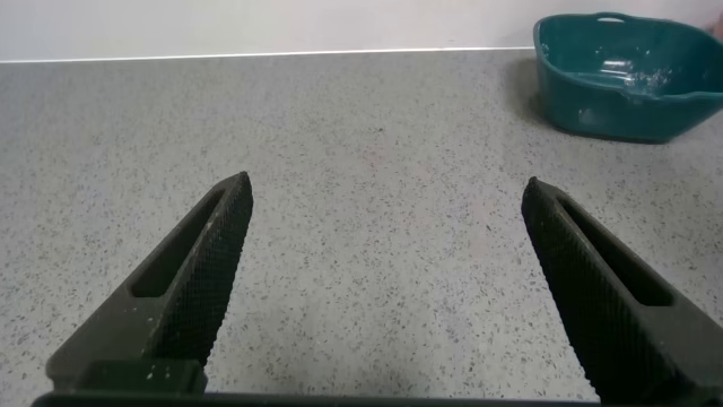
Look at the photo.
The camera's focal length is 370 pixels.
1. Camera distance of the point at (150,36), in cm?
58.1 centimetres
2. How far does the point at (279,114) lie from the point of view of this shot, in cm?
48.4 centimetres
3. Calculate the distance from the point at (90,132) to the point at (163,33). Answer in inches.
8.4 inches
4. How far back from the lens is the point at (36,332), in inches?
11.1 inches
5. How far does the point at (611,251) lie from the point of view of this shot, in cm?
8.9 centimetres
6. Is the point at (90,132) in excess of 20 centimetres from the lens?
yep
